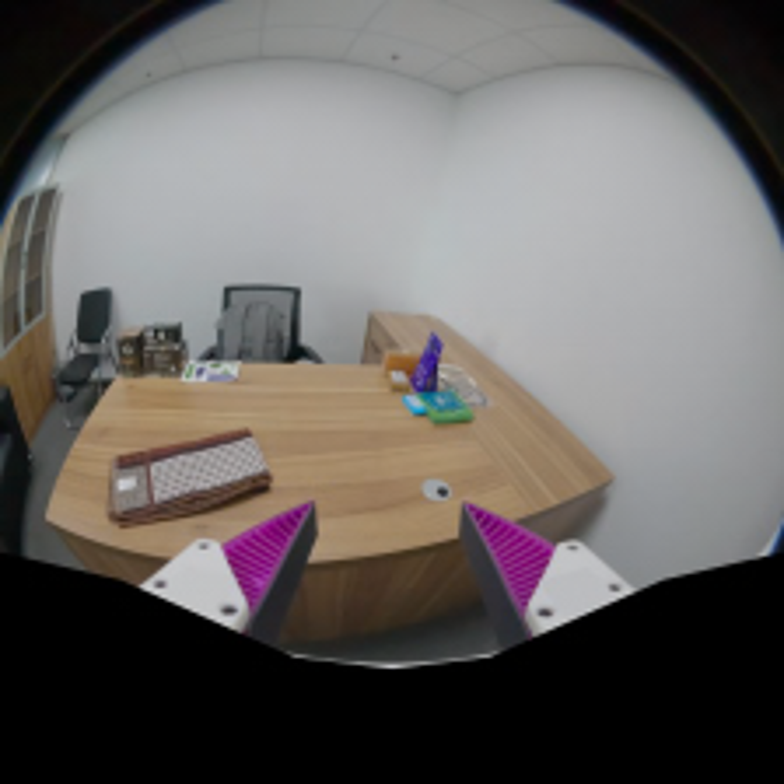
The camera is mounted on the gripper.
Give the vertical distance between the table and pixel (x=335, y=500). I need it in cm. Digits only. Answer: 0.0
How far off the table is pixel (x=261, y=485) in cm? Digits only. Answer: 1.8
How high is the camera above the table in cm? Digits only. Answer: 47.5
